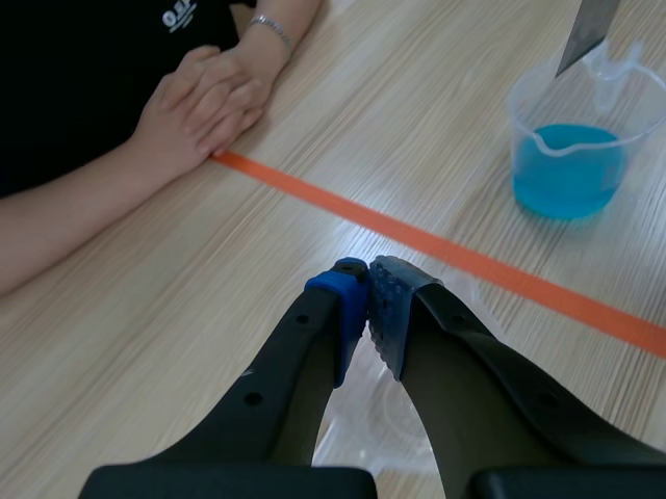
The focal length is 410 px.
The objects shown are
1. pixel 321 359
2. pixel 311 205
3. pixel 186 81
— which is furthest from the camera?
pixel 186 81

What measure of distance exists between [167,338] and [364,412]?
0.18 meters

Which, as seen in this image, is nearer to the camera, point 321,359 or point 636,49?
point 321,359

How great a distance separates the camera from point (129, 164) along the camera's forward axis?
1.420ft

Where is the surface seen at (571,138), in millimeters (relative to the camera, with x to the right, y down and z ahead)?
(189, -95, 326)

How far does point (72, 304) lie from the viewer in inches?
15.82

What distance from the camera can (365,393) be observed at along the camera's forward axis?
28.0 centimetres

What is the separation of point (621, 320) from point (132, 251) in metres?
0.43

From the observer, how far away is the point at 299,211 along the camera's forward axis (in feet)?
1.29

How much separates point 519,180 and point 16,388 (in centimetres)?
46.4

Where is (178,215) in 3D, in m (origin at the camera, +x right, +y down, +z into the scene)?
(-0.168, -0.044, 0.435)

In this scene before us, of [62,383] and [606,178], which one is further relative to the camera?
[62,383]

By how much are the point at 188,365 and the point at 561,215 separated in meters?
0.31

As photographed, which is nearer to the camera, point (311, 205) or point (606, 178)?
point (606, 178)

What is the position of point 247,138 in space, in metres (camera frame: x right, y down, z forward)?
(-0.105, -0.139, 0.477)

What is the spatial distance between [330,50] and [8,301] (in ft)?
1.57

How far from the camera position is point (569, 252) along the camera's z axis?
0.986ft

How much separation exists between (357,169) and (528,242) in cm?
17.3

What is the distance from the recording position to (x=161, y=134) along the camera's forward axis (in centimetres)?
43.5

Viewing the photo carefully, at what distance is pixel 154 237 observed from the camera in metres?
0.43

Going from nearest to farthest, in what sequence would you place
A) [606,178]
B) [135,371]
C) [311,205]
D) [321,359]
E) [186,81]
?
[321,359] → [606,178] → [135,371] → [311,205] → [186,81]

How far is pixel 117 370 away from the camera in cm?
34.5

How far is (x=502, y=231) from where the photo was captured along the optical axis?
325mm
